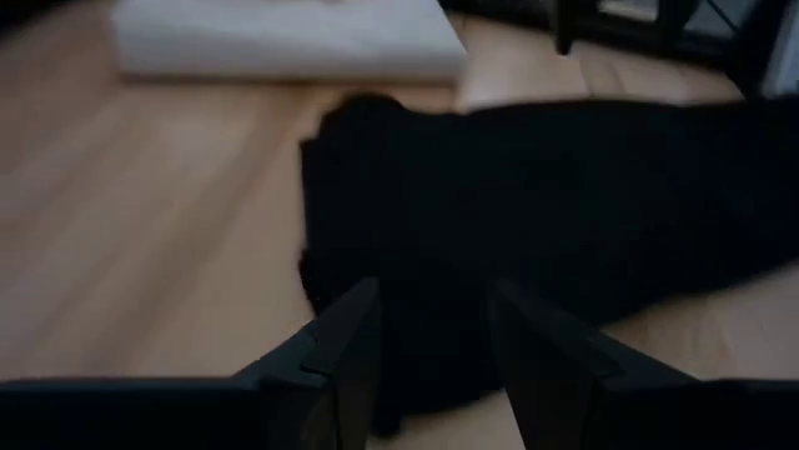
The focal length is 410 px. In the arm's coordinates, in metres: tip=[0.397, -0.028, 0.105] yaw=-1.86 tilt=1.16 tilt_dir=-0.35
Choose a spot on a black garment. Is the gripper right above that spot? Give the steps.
Black garment: pixel (612, 201)
Going straight down, the gripper lands at: (390, 434)
Offset right in the image ~ 0.150 m
Offset up in the image ~ 0.154 m
Image right, in the arm's axes = (cos(yaw), sin(yaw)) = (cos(-1.86), sin(-1.86)) = (-0.285, -0.958)
Image up, in the arm's axes = (-sin(yaw), cos(yaw)) = (0.958, -0.285)
Move = offset right * image right + offset up * image up = 0.150 * (-0.285, -0.958) + 0.154 * (0.958, -0.285) = (0.105, -0.188) m
Goal = tip + move = (0.397, -0.028) + (0.105, -0.188) = (0.502, -0.216) m
Length of the move = sqrt(0.105**2 + (-0.188)**2) = 0.215 m
Lined up (within 0.02 m)? 0.215 >= 0.02, so no
